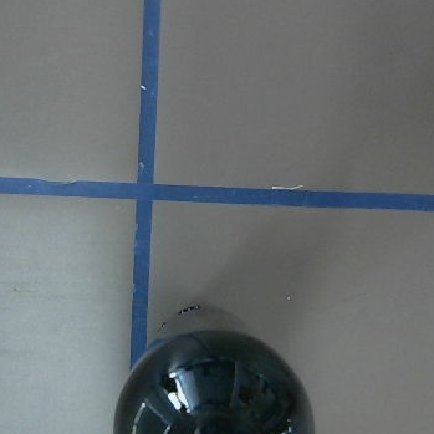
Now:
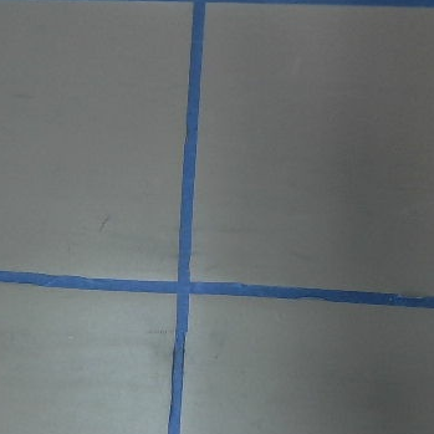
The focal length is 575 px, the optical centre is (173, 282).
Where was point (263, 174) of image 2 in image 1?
out of view
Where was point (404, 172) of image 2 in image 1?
[35, 6]
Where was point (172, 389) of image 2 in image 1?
out of view
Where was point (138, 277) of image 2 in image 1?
out of view
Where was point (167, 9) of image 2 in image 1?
out of view
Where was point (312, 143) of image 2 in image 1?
out of view
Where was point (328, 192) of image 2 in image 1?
out of view
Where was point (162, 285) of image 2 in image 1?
out of view
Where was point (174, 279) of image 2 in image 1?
out of view
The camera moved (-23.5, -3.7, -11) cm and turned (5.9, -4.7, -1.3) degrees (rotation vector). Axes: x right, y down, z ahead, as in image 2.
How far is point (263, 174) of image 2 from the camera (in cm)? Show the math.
Same point in image 1: out of view, so can't triangulate
Depth ≈ 47.3 cm
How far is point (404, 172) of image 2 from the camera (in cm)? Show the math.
Same point in image 1: (35, 6)
Lens distortion: small
Without the rotation = (35, 6) rotated by (-5.9, 4.7, 1.3) degrees = (94, 77)
Disparity in x = 94 - 404 = -310 px
Pixels from centre = 94 - 173 = -79 px
Depth = (focal length × move right - pixels from centre × move ahead) / disparity = (575 × (-23.5) - (-79) × (-11)) / (-310) = (-13512.5 - 869) / (-310) = -14381.5 / (-310) = 46.4 cm
